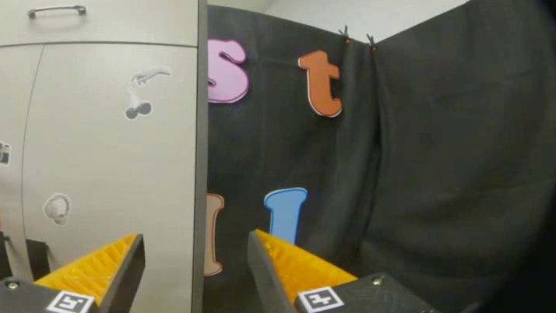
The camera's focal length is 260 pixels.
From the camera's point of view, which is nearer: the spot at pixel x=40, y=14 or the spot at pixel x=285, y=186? The closer one is the spot at pixel x=40, y=14.
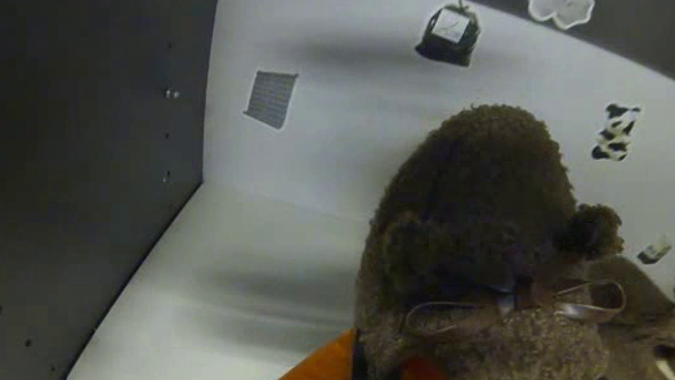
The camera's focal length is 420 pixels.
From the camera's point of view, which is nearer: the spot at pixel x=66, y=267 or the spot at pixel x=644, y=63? The closer one is the spot at pixel x=66, y=267.
